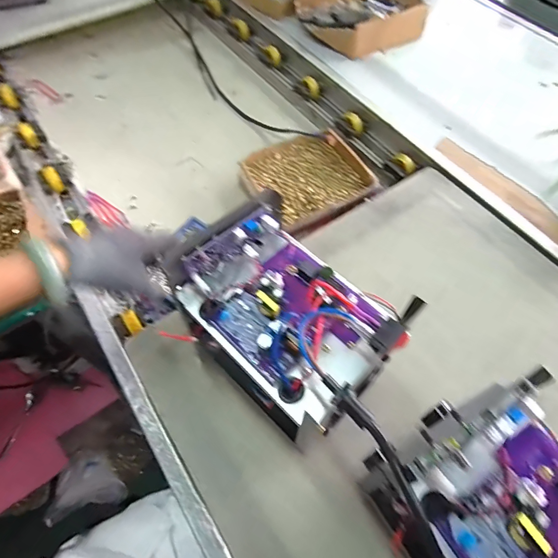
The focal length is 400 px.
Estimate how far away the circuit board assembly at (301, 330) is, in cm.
39.0
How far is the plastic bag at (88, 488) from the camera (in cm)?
110.4
